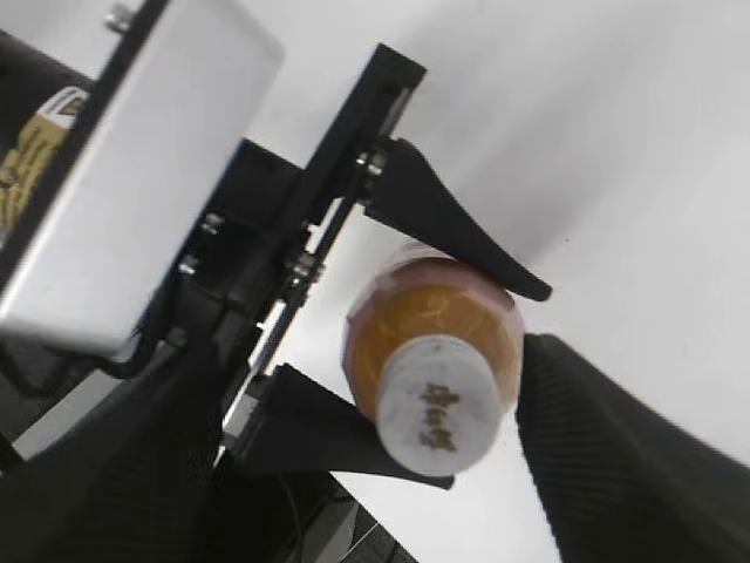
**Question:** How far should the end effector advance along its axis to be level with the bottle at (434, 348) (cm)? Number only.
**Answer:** 1.9

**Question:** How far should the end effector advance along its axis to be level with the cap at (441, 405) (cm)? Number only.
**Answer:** 0.8

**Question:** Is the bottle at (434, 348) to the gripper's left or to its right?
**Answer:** right

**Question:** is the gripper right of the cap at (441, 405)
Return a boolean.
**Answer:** False

